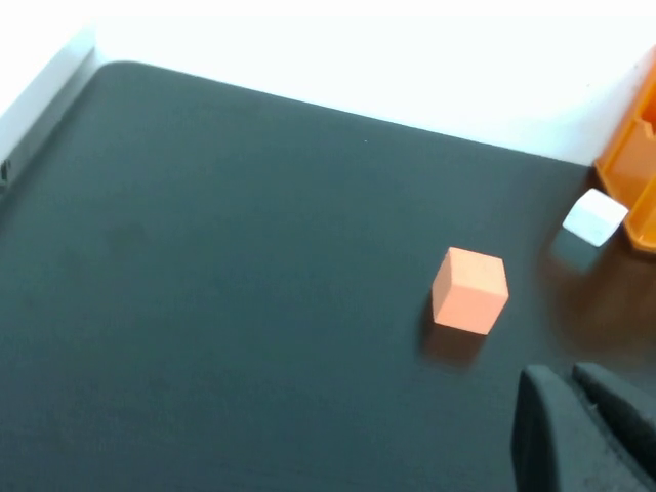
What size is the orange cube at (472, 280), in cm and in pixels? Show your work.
Physical span ≈ 5.2 cm
Opposite edges: (460, 329), (480, 253)
Span in pixels = √((480 - 460)² + (329 - 253)²) = 79 px
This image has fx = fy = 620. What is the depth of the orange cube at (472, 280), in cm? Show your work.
Distance = focal length × physical span / span in pixels = 620 × 5.2 / 79 = 40.8 cm
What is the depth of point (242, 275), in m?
0.400
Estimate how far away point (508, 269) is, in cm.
47.1
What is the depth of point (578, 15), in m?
0.544
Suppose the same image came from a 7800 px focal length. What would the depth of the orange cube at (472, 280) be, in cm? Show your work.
Distance = focal length × physical span / span in pixels = 7800 × 5.2 / 79 = 513.4 cm
